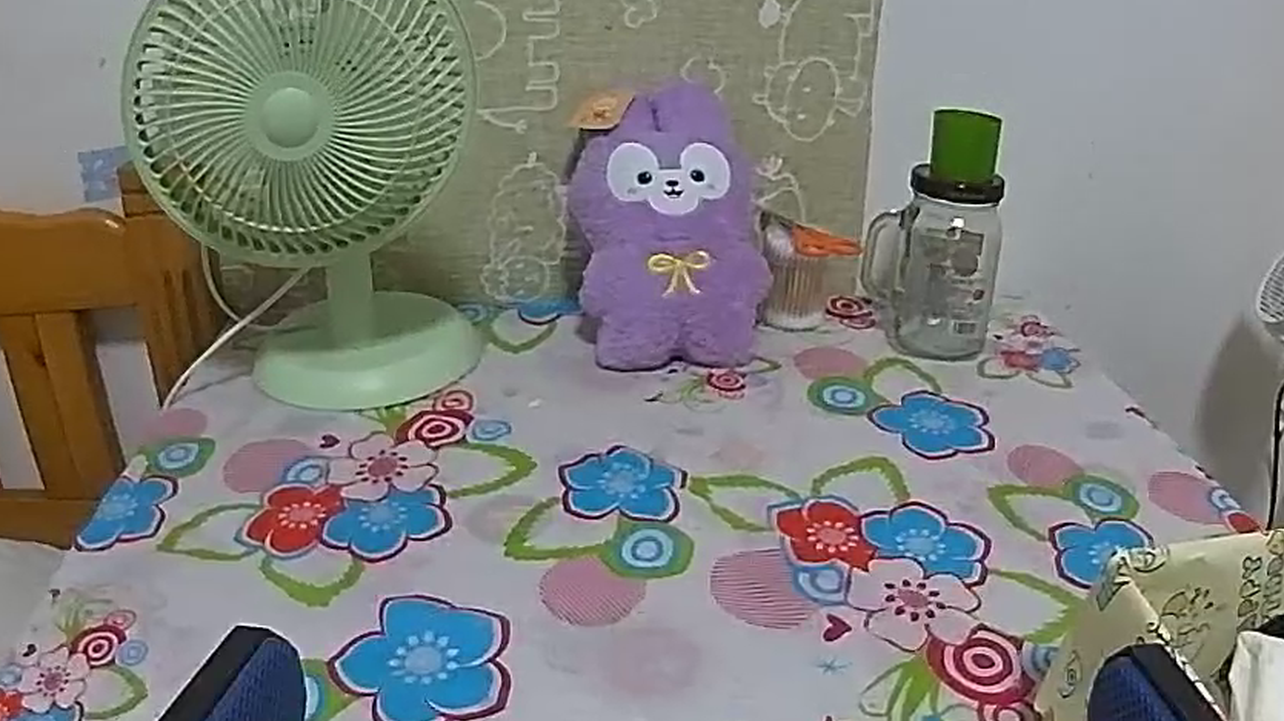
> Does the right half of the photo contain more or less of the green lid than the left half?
More
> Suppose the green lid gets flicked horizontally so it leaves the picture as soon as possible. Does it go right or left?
Right
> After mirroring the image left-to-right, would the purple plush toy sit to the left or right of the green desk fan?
Left
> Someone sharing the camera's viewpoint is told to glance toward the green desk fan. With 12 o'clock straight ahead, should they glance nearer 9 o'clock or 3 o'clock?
9 o'clock
